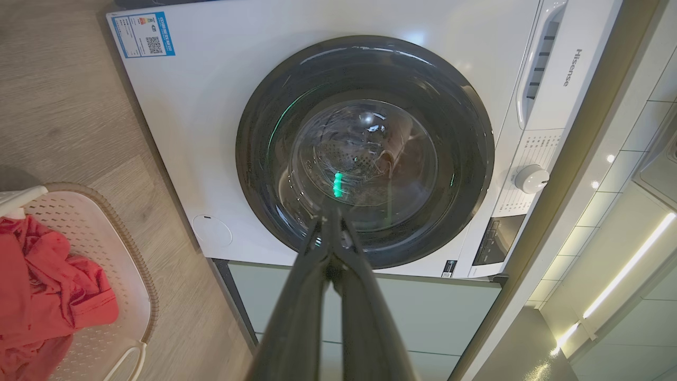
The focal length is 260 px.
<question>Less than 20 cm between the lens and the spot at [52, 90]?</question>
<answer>no</answer>
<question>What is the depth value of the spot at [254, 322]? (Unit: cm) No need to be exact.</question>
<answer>about 97 cm</answer>
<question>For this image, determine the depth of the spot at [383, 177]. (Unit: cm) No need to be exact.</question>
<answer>about 55 cm</answer>
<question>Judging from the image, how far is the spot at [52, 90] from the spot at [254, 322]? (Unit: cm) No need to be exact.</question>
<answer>about 90 cm</answer>
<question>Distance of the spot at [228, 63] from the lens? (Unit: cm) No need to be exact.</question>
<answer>about 45 cm</answer>
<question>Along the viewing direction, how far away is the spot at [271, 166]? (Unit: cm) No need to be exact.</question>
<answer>about 52 cm</answer>
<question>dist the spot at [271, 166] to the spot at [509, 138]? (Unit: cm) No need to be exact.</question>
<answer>about 44 cm</answer>
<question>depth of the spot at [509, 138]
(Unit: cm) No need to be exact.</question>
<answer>about 44 cm</answer>
